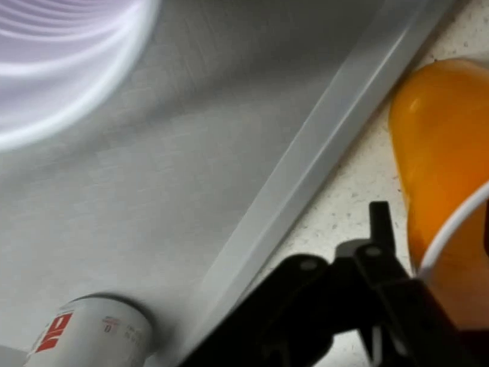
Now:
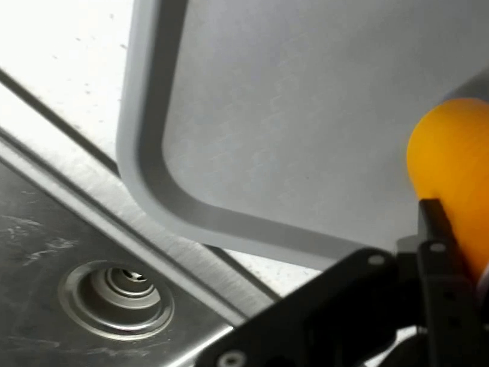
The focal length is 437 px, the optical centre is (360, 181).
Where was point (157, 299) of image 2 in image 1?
out of view
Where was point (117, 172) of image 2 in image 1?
out of view
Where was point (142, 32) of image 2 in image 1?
out of view
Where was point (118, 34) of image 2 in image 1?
out of view
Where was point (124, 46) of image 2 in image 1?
out of view
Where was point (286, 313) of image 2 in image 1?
on the gripper
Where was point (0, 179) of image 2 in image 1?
out of view
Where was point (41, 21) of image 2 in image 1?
out of view
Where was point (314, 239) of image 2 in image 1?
out of view
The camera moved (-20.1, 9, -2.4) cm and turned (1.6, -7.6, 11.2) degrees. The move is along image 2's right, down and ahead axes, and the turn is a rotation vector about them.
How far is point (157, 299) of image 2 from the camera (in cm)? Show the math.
Same point in image 1: out of view, so can't triangulate
Estimated depth ≈ 51.9 cm
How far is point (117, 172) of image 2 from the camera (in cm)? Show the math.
Same point in image 1: out of view, so can't triangulate
Estimated depth ≈ 26.7 cm
